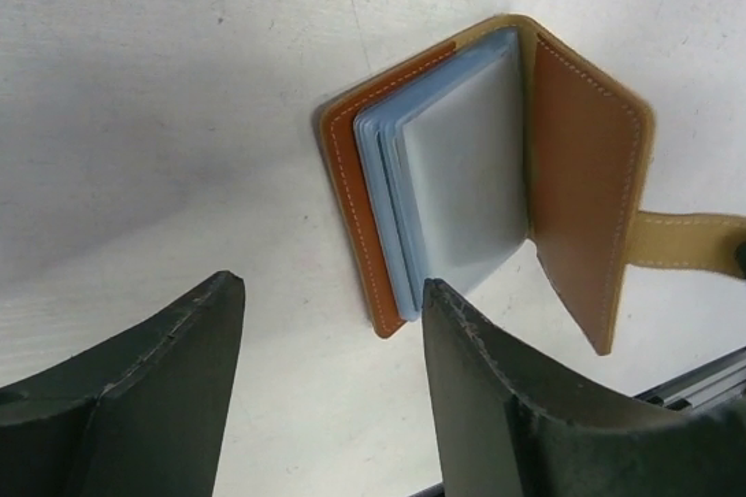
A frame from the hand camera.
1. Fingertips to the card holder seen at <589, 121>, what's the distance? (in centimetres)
approx 9.6 cm
